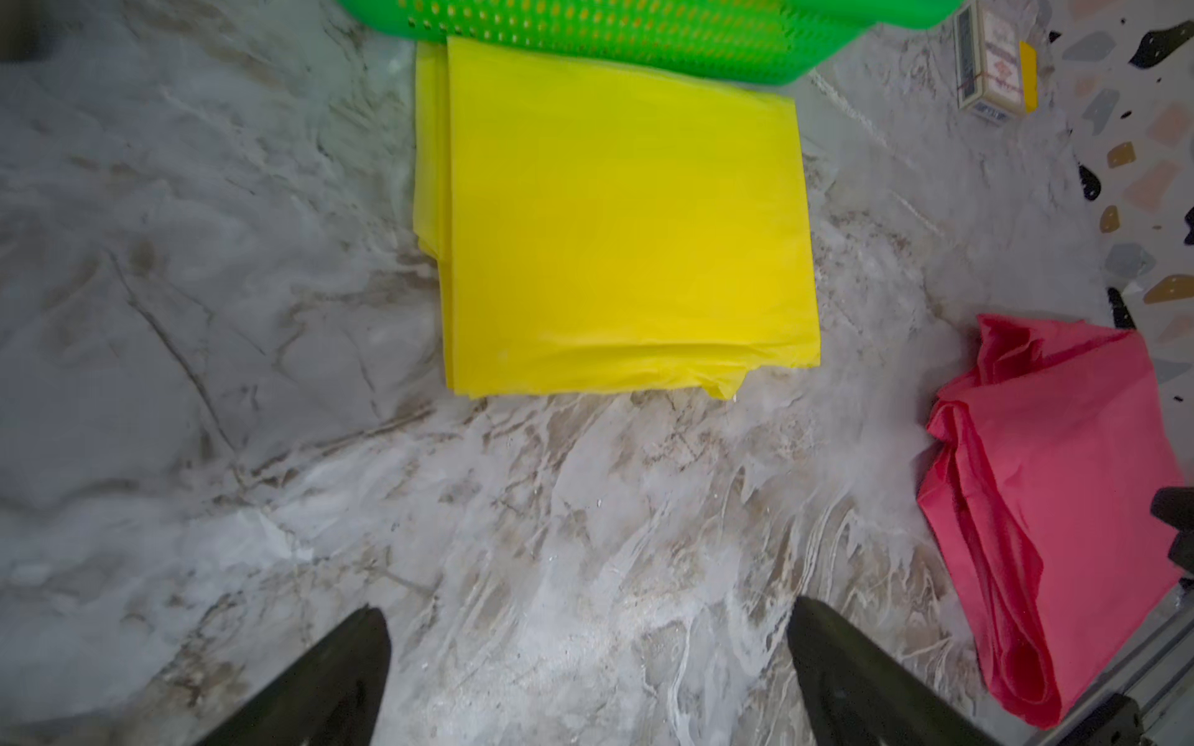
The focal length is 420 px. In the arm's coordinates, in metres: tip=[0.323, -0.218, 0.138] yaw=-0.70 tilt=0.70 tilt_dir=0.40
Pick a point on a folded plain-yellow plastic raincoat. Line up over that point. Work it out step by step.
Folded plain-yellow plastic raincoat: pixel (620, 219)
Going straight down, the gripper lands at: (504, 528)
Error right in the picture ≈ 0.056 m
Error up in the picture ≈ 0.153 m
Picture right, in the arm's axes = (cos(yaw), sin(yaw)) = (cos(-0.70), sin(-0.70)) = (0.765, -0.644)
Picture up, in the arm's axes = (-sin(yaw), cos(yaw)) = (0.644, 0.765)
Move = error right × picture right + error up × picture up = 0.056 × (0.765, -0.644) + 0.153 × (0.644, 0.765) = (0.141, 0.081) m
Target = tip + move = (0.323, -0.218) + (0.141, 0.081) = (0.464, -0.137) m
Distance to move = √(0.141² + 0.081²) = 0.163 m
Lined up before moving (within 0.02 m)? 0.163 ≥ 0.02, so no
